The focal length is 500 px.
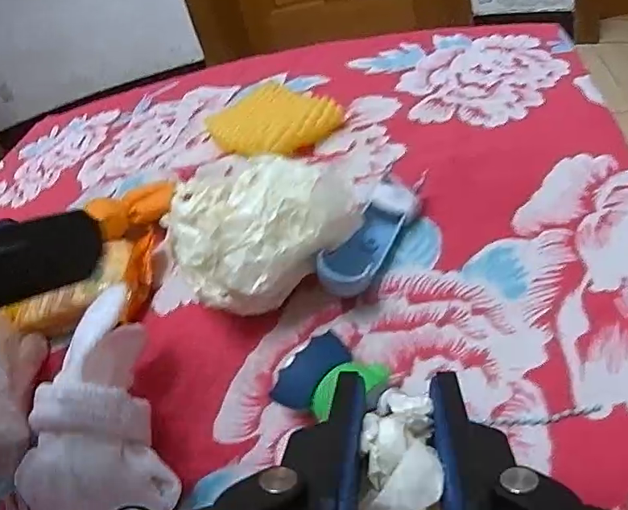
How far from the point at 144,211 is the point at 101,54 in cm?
190.5

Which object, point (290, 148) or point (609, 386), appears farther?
point (290, 148)

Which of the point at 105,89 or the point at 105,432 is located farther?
the point at 105,89

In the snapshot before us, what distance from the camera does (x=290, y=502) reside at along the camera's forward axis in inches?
2.92

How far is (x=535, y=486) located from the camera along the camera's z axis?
0.07m

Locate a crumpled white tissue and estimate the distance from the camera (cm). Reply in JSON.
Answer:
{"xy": [401, 484], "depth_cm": 8.8}

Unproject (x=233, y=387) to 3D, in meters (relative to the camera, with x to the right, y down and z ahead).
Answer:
(-0.030, 0.048, 0.174)

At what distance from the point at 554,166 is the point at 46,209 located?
1.095 ft

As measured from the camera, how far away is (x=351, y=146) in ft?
0.87

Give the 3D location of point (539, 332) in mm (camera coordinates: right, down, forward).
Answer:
(76, 27, 154)

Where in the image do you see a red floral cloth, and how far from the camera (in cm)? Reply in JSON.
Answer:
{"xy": [497, 203], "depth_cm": 20.4}

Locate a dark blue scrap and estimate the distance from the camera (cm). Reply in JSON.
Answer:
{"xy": [308, 372], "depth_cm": 14.9}

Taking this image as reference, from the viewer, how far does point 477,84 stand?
0.28 metres

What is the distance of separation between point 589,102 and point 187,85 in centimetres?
32.4

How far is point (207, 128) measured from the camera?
308 millimetres

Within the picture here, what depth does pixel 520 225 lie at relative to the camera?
19.0 centimetres

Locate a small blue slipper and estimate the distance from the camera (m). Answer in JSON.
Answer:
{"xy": [369, 251], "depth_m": 0.188}

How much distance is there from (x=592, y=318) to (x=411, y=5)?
5.865ft

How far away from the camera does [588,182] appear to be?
0.20m

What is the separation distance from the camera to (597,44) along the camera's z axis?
4.567 ft

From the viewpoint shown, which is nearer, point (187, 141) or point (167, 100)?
point (187, 141)
